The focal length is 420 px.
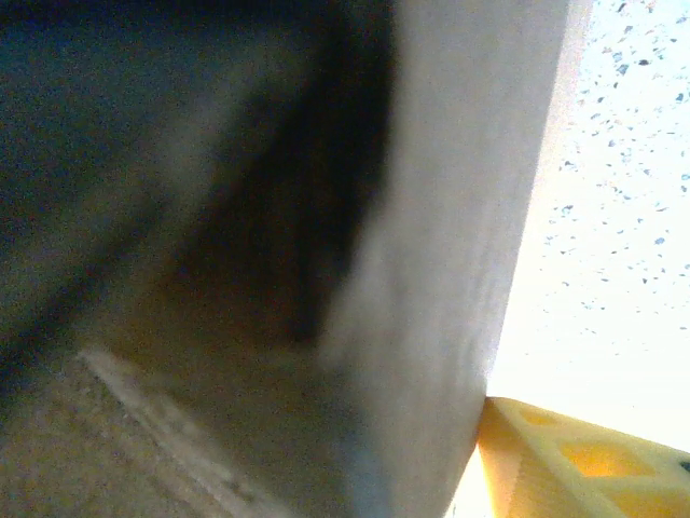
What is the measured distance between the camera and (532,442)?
0.069 meters

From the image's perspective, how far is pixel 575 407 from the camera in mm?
270

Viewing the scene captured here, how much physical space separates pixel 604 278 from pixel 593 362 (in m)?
0.064

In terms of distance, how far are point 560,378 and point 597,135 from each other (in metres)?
0.161

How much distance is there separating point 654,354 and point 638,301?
38mm

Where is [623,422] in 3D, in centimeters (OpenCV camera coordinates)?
(17.0, 9.8, 25.6)

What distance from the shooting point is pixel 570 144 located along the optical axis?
0.531 feet

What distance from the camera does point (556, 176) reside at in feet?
0.567

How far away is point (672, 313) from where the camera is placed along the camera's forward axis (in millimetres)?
189

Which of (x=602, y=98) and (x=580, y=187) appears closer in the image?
(x=602, y=98)

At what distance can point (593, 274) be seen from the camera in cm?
19.6

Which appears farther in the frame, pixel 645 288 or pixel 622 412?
pixel 622 412

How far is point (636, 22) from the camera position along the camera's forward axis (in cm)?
12.8

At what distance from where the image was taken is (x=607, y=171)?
162 millimetres

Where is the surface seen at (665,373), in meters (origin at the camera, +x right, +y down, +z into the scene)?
(0.164, 0.057, 0.214)

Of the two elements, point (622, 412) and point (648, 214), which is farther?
point (622, 412)

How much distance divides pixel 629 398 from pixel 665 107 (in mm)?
174

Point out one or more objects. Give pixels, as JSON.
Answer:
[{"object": "cardboard wall", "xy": [431, 216]}]
